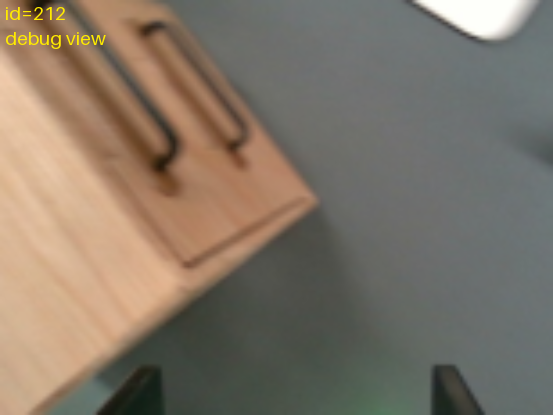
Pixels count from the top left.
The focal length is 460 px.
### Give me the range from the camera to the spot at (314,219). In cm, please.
63

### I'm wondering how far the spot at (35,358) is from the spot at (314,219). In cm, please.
38

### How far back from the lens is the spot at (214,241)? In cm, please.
37

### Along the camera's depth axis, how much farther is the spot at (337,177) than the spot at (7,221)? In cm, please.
27

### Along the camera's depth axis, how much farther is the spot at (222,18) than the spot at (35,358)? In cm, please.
26

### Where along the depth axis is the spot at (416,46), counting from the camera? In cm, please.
54

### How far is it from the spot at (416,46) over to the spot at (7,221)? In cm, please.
45

